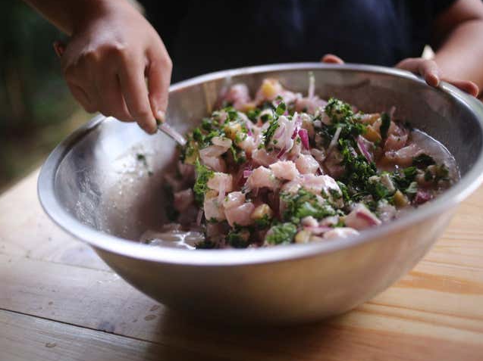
The ceviche mixture lies at roughly 585 millimetres from the camera.
In camera coordinates, the bowl rim near (269, 252) has a depth of 448 millimetres.
The depth at the point at (241, 287) is 468 millimetres.
Looking at the point at (4, 261) and the point at (384, 195), the one further back is the point at (4, 261).
